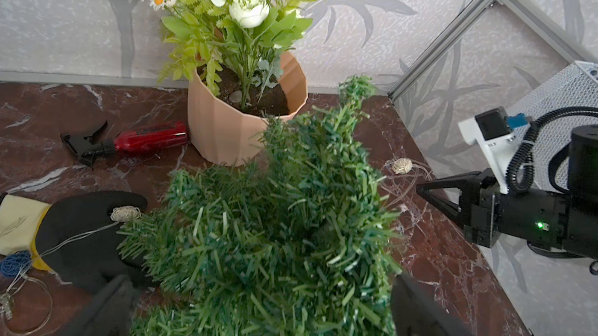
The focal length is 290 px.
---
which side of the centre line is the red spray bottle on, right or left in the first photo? left
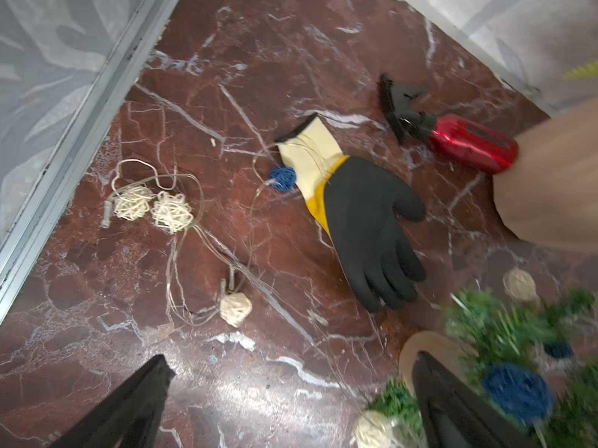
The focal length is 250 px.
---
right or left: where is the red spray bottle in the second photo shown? right
